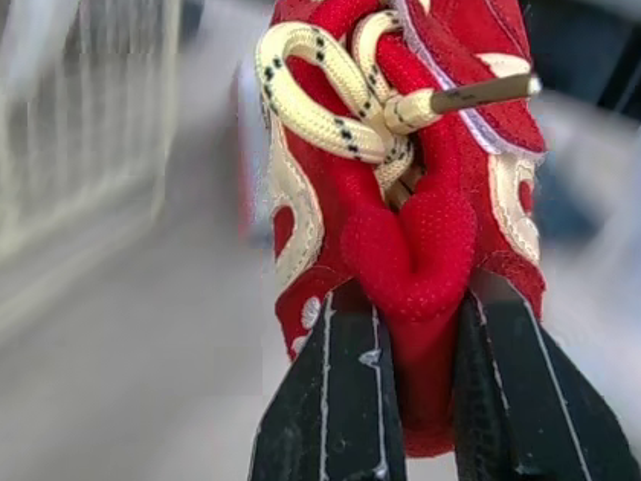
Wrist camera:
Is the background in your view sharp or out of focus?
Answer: The background is strongly out of focus.
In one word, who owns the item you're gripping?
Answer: Unknown
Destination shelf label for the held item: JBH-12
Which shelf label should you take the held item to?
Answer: Shelf JBH-12
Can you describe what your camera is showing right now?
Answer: My dark gripper fingers are holding a red shoe with a cream, black-flecked lace, in front of a blurry pale background.
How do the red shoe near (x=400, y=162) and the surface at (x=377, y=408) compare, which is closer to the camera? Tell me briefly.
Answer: The surface at (x=377, y=408), by the look of it.
